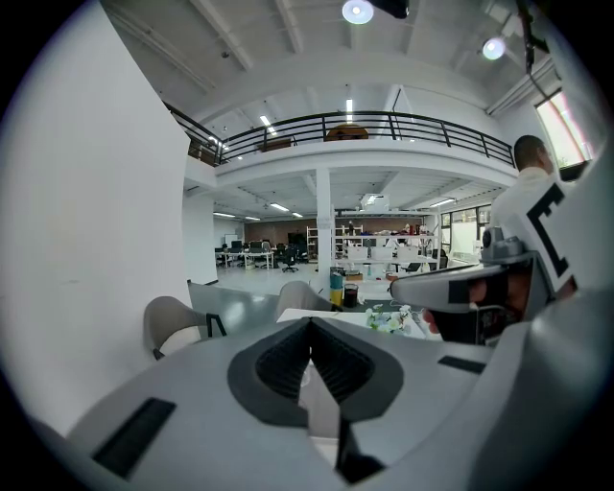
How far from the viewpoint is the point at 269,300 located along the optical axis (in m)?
2.763

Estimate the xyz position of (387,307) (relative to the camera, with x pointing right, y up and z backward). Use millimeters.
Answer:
(1320, -1020, -2082)

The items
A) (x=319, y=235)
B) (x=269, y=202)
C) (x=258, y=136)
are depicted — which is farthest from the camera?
(x=269, y=202)

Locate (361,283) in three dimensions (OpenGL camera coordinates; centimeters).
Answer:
(98.0, -68.6, -244.3)

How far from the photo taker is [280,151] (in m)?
2.401

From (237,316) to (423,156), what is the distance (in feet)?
14.006

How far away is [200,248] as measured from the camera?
384.7 centimetres

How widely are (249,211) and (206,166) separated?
10.501 feet

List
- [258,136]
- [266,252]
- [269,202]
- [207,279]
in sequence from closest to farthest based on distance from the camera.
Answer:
1. [258,136]
2. [207,279]
3. [269,202]
4. [266,252]

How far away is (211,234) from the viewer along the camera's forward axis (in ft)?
14.024

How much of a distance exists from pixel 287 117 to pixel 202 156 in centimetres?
392.8

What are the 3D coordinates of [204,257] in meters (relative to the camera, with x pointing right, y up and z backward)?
(-3.126, -0.393, -3.970)

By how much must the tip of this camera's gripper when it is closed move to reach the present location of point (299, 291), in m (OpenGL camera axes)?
(-0.058, -0.327, -1.050)

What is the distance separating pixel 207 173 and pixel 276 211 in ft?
10.713

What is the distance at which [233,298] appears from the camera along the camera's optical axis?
2765 mm

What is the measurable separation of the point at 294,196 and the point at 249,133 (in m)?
2.280

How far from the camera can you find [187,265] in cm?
336.3

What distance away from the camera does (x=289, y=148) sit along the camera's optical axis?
7.752ft

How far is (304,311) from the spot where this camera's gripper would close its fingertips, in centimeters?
75.8

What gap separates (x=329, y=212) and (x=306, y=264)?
12.650 feet

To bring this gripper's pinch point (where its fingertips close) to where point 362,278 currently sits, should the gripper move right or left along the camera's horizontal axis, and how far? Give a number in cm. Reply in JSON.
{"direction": "right", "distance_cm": 102.3}

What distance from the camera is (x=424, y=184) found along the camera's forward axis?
10.736 ft

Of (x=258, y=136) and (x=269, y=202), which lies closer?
(x=258, y=136)

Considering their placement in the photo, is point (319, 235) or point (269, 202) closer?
point (319, 235)

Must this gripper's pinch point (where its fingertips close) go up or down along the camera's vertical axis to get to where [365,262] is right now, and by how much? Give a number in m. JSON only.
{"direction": "down", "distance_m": 0.241}

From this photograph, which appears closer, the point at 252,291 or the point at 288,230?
the point at 252,291

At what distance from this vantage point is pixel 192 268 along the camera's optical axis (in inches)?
137.79
